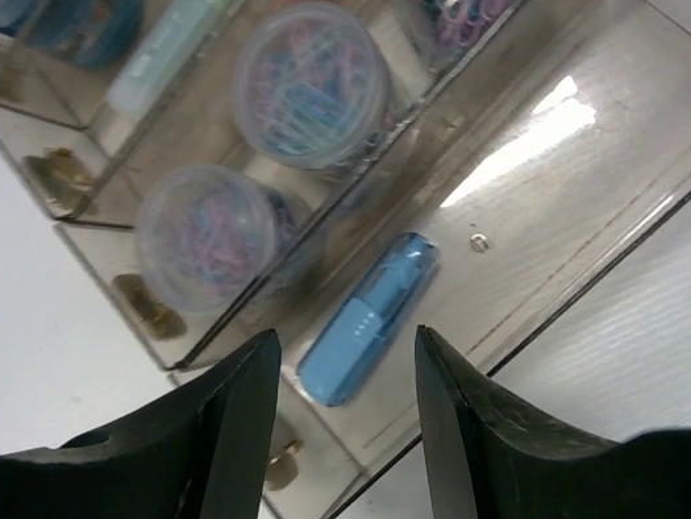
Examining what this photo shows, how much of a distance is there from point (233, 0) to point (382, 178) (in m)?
0.136

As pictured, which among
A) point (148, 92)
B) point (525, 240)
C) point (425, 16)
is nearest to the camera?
point (425, 16)

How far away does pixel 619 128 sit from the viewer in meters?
0.201

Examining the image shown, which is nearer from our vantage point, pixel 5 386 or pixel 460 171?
pixel 460 171

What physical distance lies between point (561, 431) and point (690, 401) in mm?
149

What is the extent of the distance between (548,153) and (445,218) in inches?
1.93

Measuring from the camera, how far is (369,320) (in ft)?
0.698

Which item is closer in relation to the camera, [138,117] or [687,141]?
[687,141]

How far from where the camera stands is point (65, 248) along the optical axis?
296 mm

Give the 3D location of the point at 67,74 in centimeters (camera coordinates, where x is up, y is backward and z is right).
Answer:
(9.1, -26.1, -13.6)

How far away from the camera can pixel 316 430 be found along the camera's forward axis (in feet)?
0.763

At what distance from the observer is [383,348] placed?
8.77 inches

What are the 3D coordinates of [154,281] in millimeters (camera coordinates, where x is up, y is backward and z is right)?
(-9, -207, -75)

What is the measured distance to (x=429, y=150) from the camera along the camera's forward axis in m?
0.206

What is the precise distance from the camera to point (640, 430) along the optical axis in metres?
0.193

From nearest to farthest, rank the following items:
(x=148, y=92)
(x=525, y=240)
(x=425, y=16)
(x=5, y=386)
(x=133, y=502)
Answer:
(x=133, y=502), (x=425, y=16), (x=525, y=240), (x=148, y=92), (x=5, y=386)

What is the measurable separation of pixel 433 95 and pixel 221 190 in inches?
3.46

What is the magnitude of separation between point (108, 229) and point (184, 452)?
0.183m

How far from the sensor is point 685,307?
0.620 ft

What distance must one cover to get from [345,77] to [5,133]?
0.527ft

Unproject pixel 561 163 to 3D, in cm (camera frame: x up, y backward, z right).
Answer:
(3.9, -20.8, 8.7)

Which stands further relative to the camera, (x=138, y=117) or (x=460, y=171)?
(x=138, y=117)

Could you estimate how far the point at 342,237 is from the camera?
217mm
